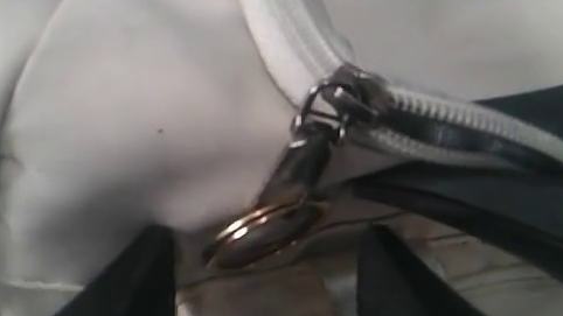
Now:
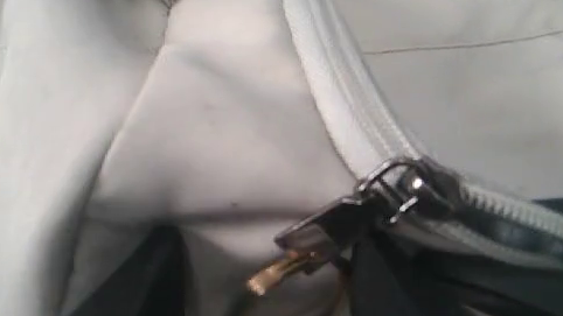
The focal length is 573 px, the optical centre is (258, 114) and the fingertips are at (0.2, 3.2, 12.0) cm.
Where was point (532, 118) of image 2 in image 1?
[506, 43]
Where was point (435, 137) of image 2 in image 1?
[400, 62]
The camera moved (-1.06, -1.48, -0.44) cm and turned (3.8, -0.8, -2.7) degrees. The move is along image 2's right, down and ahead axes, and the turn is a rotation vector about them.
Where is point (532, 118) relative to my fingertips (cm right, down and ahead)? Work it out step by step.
In image 1: (506, 43)
Lens distortion: small
With the camera's turn undone = (506, 43) rotated by (-3.8, 0.8, 2.7) degrees = (516, 93)
Shift in y = 93 - 118 = -25 px
Pixels from centre = 93 - 114 = -21 px
Depth = (focal length * move down - pixels from centre * move ahead) / shift = (573 * (-1.48) - (-21) * (-0.44)) / (-25) = (-848.04 - 9.24) / (-25) = -857.28 / (-25) = 34.3 cm
Right of the camera: about 16.2 cm
Down from the camera: about 0.2 cm
Offset = (right, down, depth) - fingertips = (16.2, 0.2, 34.3) - (0.2, 3.2, 12.0) = (16.0, -3.0, 22.3) cm
Between the fingers? no
